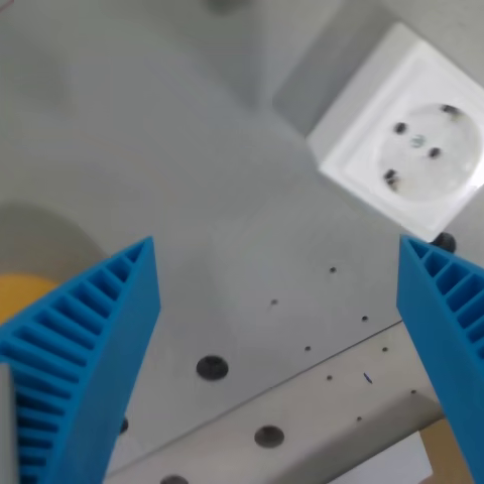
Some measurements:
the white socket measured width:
7.4 cm
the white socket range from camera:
25.6 cm
